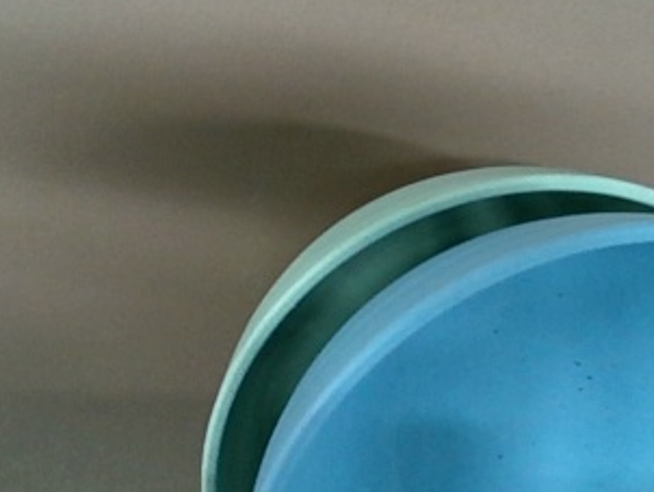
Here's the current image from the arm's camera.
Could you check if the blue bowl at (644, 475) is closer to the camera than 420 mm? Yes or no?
Yes.
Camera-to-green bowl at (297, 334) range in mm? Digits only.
190
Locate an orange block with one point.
Not found.
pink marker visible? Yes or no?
No.
